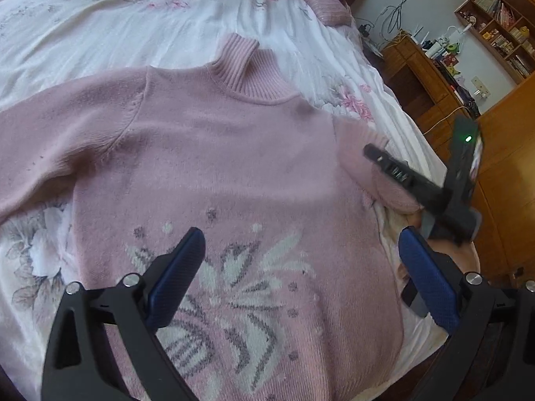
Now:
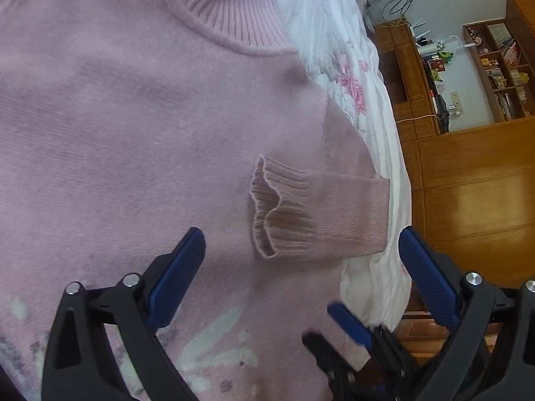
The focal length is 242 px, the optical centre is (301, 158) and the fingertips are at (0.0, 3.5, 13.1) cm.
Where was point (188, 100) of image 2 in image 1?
[250, 131]
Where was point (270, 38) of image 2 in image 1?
[281, 92]
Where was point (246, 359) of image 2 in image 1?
[307, 270]
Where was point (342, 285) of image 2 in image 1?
[380, 222]
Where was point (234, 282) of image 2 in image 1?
[293, 217]
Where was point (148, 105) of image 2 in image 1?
[232, 135]
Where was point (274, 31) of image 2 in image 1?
[283, 88]
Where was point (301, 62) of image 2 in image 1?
[306, 100]
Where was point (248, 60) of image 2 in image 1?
[273, 108]
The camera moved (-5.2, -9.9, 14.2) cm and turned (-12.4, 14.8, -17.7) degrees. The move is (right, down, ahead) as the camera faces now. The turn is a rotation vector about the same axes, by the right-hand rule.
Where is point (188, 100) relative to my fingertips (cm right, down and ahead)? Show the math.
Same point in image 1: (250, 131)
Lens distortion: too large to triangulate
Depth by eye ≈ 14.8 cm
Right of the camera ≈ -7.7 cm
Down from the camera ≈ -3.9 cm
From the fingertips = (right, down, depth) − fingertips = (-7.7, -3.9, 14.8) − (0.0, 3.5, 13.1) = (-7.7, -7.4, 1.7) cm
Would the fingertips close on that exact spot? no
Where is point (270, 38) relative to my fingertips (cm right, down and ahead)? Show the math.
Same point in image 1: (281, 92)
Lens distortion: too large to triangulate
Depth by eye ≈ 21.9 cm
Right of the camera ≈ -3.1 cm
Down from the camera ≈ -12.0 cm
From the fingertips = (right, down, depth) − fingertips = (-3.1, -12.0, 21.9) − (0.0, 3.5, 13.1) = (-3.1, -15.5, 8.8) cm
Would the fingertips close on that exact spot? no
